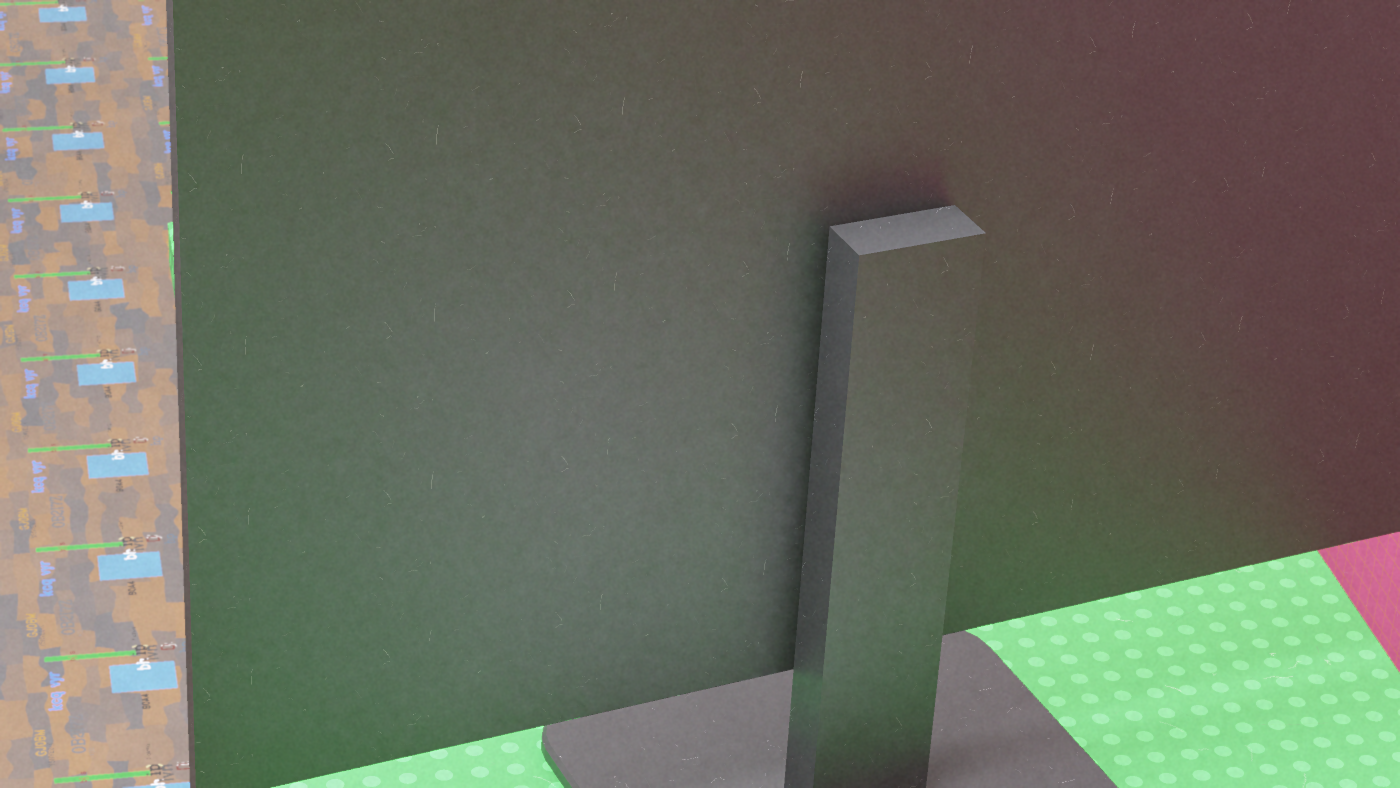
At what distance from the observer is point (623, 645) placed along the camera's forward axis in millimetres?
1343

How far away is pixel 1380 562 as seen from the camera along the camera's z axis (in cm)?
203.8

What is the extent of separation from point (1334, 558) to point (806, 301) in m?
0.897

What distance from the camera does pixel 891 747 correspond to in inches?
55.06

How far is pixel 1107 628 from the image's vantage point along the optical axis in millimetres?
1556

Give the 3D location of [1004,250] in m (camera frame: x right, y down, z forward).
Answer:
(0.121, -0.057, 1.328)

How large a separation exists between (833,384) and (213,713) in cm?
27.1

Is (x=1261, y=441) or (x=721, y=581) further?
(x=1261, y=441)

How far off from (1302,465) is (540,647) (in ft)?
1.184

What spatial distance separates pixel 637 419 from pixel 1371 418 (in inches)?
14.31

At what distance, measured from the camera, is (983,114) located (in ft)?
4.234

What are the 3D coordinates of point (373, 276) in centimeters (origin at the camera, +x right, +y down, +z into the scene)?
(-11.8, -4.3, 120.7)

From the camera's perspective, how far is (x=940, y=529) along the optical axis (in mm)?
1350

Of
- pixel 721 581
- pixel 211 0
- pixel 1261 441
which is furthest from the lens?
pixel 1261 441

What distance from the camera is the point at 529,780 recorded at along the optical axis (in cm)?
143.2

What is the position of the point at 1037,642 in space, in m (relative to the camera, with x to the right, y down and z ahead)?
(0.156, 0.115, 1.543)

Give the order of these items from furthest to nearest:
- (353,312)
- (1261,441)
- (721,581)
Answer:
(1261,441) > (721,581) > (353,312)

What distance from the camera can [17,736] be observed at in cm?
270.0

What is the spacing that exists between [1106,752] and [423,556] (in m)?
0.357

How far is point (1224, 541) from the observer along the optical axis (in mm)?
1463

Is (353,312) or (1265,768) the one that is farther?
(1265,768)

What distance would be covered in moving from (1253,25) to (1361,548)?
80.0 centimetres

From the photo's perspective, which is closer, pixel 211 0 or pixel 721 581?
pixel 211 0
